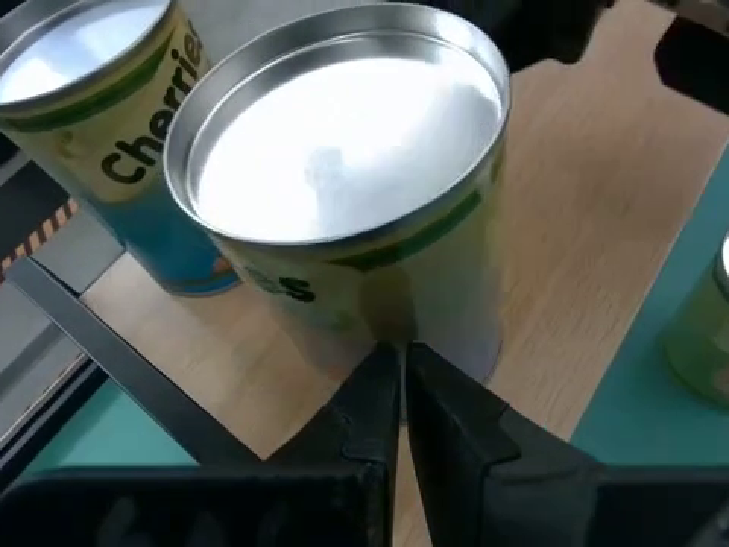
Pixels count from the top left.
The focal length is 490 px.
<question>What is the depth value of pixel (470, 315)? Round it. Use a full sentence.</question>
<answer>Pixel (470, 315) is at a depth of 0.12 m.</answer>
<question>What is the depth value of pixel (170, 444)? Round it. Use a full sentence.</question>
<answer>Pixel (170, 444) is at a depth of 0.32 m.</answer>
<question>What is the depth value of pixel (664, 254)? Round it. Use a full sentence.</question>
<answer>Pixel (664, 254) is at a depth of 0.17 m.</answer>
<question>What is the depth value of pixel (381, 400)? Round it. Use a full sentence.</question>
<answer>Pixel (381, 400) is at a depth of 0.08 m.</answer>
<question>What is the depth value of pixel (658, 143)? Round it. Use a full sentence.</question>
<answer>Pixel (658, 143) is at a depth of 0.20 m.</answer>
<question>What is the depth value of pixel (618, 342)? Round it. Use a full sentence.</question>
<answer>Pixel (618, 342) is at a depth of 0.16 m.</answer>
